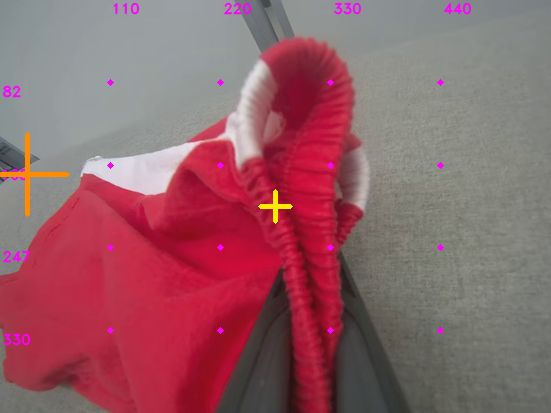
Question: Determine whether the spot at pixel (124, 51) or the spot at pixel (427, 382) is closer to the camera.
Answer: The spot at pixel (427, 382)

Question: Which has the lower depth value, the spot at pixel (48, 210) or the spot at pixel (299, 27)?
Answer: The spot at pixel (48, 210)

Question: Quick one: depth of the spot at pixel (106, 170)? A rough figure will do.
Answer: 27 cm

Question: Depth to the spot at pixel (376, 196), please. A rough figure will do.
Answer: 15 cm

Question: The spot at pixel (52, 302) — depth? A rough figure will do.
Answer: 20 cm

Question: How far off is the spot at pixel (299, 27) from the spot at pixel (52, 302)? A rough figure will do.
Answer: 52 cm

